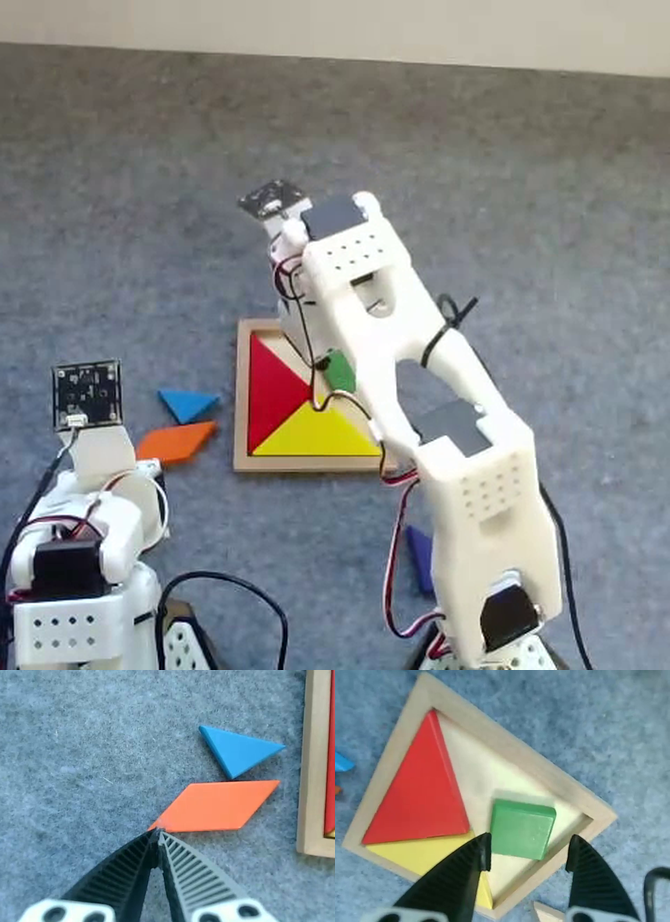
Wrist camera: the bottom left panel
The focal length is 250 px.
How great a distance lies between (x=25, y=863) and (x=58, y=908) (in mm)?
74

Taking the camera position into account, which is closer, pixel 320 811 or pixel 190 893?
pixel 190 893

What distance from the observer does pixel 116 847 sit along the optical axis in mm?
135

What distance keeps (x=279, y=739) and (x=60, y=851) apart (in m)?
0.136

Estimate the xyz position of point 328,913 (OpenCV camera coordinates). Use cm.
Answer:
(8.6, 6.3, 13.0)

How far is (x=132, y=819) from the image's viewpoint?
0.446 ft

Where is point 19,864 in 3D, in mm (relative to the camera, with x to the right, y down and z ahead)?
(-80, 37, 133)

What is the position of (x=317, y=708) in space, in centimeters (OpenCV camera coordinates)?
(8.1, -4.7, 13.2)

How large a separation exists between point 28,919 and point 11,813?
0.085 m

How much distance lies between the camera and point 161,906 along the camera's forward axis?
131 millimetres

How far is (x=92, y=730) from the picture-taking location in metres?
0.141

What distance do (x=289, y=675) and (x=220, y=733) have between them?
0.191 feet

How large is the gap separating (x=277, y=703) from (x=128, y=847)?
4.54 inches

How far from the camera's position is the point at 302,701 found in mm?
142

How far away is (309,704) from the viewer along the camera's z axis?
135mm

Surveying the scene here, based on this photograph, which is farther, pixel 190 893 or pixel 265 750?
pixel 265 750

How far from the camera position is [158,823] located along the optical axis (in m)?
0.126

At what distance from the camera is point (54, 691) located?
0.143 m

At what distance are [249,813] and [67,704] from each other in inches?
4.63

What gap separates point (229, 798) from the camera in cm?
12.7

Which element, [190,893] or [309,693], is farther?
[309,693]
